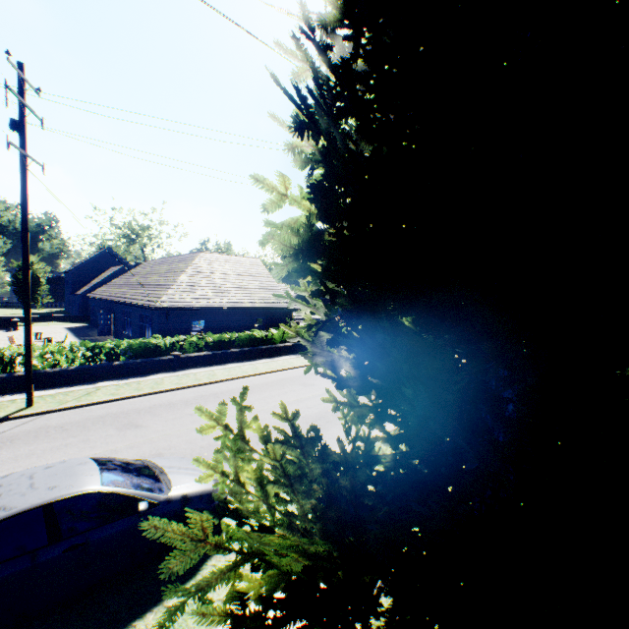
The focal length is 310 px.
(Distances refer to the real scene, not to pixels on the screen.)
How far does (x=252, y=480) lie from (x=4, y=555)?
12.3ft

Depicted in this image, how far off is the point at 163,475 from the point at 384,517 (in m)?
4.69

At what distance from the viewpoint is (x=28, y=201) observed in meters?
11.1

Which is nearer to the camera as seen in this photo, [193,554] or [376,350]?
[193,554]

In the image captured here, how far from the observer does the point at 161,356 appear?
17781 mm

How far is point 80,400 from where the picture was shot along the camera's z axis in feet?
40.5

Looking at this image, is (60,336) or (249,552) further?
(60,336)

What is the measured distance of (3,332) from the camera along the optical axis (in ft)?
96.6

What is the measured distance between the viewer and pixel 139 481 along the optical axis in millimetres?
5297

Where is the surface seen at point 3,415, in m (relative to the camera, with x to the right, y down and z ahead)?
(-10.62, 3.44, 10.73)

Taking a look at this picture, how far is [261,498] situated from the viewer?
2.52m

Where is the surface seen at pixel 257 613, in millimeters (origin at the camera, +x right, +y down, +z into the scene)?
(-317, 1681, 1767)

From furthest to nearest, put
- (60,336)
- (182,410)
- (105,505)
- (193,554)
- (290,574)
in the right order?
(60,336)
(182,410)
(105,505)
(290,574)
(193,554)

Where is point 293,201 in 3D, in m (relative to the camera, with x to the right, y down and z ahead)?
(-0.19, -0.99, 2.78)

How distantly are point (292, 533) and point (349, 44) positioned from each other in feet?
13.8

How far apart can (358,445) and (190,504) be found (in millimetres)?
3200

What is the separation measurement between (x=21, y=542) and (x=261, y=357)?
1765cm

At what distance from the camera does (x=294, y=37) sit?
2.16m

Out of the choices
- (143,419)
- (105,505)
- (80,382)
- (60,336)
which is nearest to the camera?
(105,505)

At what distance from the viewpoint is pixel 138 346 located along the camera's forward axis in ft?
55.7

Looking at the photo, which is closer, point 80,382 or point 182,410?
point 182,410

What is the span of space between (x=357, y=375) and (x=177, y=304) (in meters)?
20.1

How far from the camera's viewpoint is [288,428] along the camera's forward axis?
419 inches
